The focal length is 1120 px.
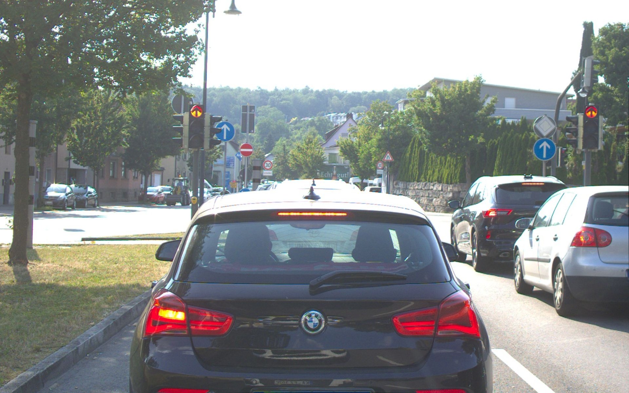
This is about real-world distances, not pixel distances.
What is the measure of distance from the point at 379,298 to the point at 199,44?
40.6 feet

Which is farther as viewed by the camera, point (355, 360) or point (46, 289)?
point (46, 289)

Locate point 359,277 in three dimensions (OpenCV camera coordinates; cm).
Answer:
(22, 40, 524)

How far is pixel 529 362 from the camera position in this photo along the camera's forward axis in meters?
9.26

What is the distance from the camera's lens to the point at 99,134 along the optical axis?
76.1 meters

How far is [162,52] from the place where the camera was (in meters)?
16.3

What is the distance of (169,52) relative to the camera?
16.5m

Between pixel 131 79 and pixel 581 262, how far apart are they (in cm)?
778

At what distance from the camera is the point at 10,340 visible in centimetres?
951

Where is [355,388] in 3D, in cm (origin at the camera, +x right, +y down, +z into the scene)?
(19, 83, 479)

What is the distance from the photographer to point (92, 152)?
7598cm

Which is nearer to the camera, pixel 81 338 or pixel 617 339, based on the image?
pixel 81 338

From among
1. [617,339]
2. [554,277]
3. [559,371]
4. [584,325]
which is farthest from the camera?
[554,277]

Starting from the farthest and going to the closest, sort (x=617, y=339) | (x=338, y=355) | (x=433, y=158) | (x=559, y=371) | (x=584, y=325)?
(x=433, y=158), (x=584, y=325), (x=617, y=339), (x=559, y=371), (x=338, y=355)

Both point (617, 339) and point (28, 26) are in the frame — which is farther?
point (28, 26)

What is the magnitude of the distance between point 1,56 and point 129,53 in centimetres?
178

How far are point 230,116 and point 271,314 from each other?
28.0 metres

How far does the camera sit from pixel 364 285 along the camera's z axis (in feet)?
16.1

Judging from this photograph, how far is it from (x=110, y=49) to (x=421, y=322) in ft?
40.3

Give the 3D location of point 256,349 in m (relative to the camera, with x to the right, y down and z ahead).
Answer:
(-0.25, 0.69, 4.91)

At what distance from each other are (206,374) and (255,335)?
27 centimetres

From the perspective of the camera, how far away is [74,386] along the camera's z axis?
8179 mm

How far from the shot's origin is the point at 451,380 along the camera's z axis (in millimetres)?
4831
